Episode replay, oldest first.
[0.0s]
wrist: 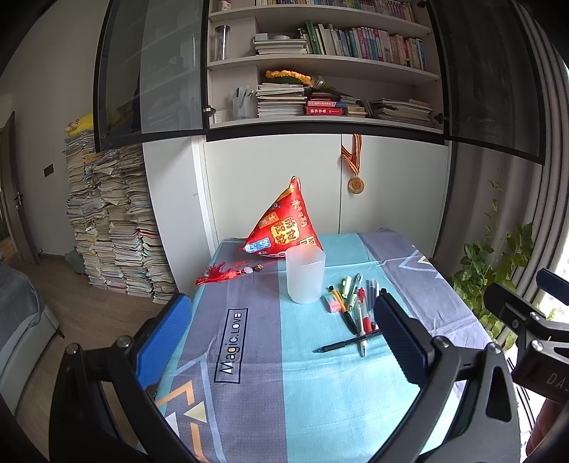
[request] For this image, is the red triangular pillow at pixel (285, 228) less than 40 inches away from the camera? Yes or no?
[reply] yes
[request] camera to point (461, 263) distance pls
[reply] 22.1 inches
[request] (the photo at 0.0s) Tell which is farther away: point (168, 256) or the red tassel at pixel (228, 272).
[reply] point (168, 256)
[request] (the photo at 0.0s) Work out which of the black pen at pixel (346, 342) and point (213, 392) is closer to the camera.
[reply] point (213, 392)
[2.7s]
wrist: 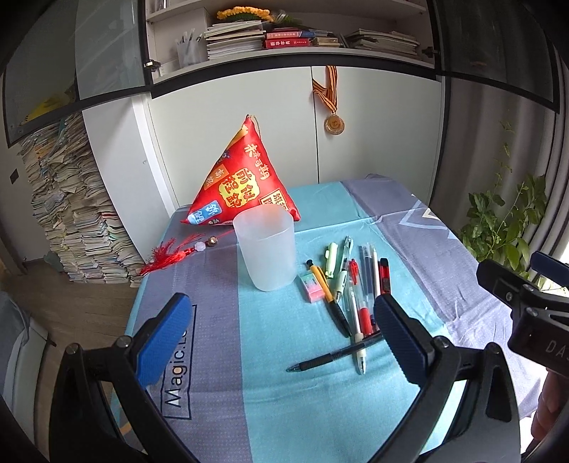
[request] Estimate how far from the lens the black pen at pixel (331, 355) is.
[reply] 7.9 inches
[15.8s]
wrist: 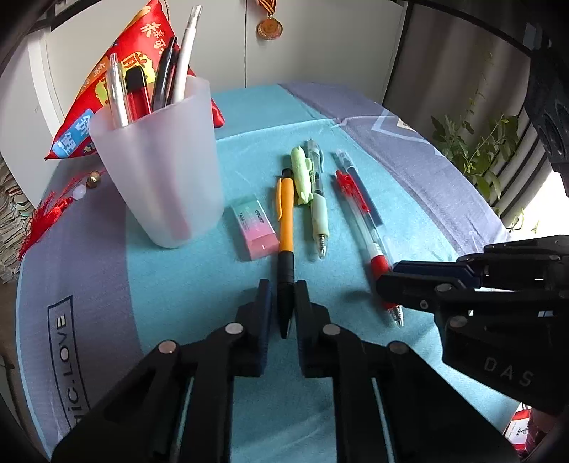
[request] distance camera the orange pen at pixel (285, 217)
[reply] 6.0 inches
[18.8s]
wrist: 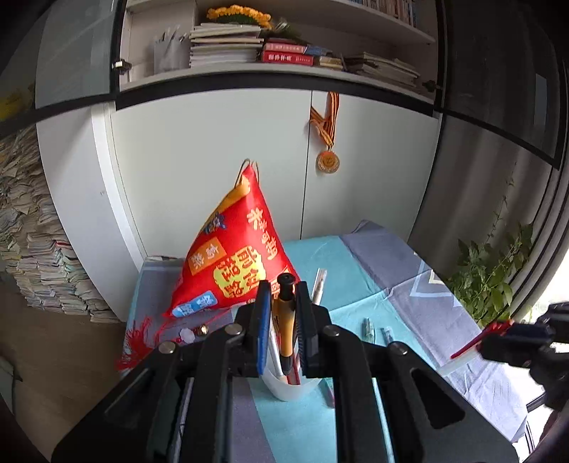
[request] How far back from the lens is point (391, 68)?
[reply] 21.7 inches
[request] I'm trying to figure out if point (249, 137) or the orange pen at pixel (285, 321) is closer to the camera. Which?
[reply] the orange pen at pixel (285, 321)
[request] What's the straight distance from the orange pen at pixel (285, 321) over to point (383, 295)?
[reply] 11.3 inches
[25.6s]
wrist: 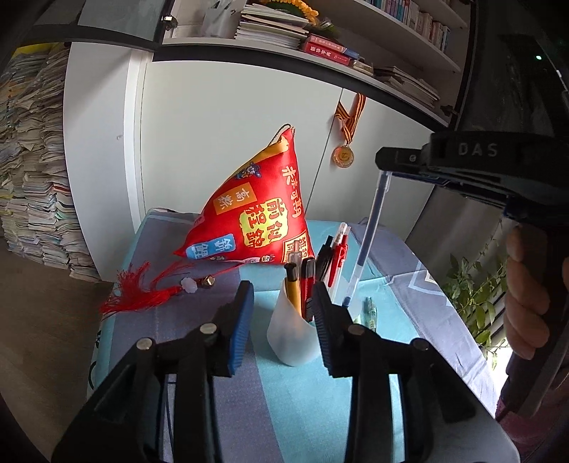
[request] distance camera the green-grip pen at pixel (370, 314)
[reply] 11.4 inches
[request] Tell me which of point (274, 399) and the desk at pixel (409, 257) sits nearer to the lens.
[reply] point (274, 399)
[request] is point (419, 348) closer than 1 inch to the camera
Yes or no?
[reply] no
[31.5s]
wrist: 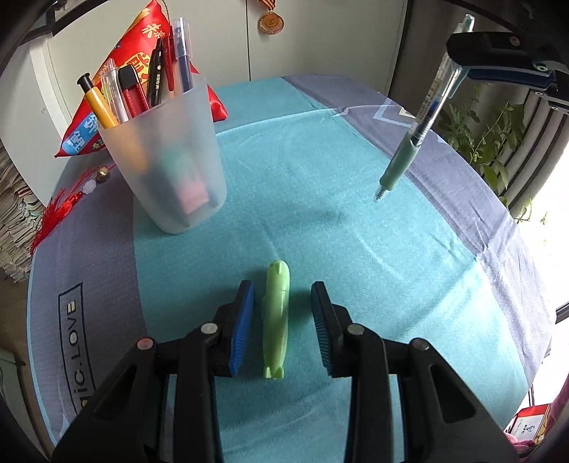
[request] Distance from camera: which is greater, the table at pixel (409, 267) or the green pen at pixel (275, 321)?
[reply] the table
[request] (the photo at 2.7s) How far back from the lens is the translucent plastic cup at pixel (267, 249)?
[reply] 9.7 inches
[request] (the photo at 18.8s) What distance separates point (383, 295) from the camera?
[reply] 13.4 inches
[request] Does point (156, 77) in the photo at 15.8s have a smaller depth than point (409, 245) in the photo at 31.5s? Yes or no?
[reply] yes
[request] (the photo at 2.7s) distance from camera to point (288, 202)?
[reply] 15.6 inches
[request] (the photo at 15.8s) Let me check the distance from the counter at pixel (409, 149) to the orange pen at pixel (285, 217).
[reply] 8.4 inches
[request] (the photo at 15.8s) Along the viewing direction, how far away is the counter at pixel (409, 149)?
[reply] 9.6 inches
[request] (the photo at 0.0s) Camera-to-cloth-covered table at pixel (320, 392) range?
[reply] 9.4 inches
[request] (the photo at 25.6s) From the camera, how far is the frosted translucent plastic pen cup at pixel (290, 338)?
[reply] 7.2 inches
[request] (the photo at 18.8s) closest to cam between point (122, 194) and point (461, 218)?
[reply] point (122, 194)
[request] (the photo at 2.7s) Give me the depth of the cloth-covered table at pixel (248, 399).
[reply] 6.9 inches
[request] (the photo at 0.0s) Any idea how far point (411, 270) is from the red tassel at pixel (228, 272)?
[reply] 17.7 inches
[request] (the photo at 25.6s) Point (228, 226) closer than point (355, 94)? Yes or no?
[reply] yes
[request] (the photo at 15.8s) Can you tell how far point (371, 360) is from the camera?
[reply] 2.5 inches
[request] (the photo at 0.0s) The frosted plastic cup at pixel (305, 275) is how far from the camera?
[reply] 15.0 inches
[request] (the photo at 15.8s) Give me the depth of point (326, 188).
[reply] 7.2 inches
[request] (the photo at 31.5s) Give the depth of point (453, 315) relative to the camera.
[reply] 4.4 inches
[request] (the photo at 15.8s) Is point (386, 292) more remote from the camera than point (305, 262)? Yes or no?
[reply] no
